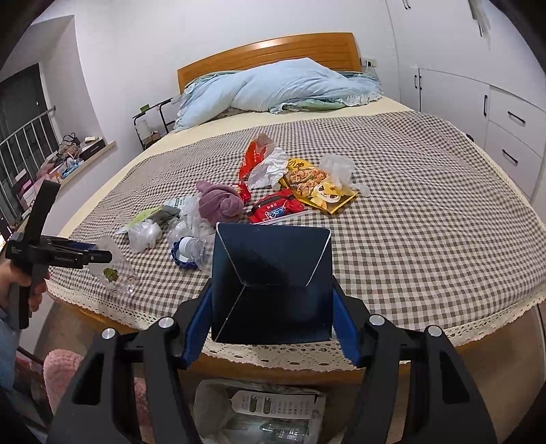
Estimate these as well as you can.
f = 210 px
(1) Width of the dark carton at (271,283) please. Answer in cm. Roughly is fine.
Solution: approximately 6 centimeters
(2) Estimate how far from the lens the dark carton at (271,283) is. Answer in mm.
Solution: approximately 104 millimeters
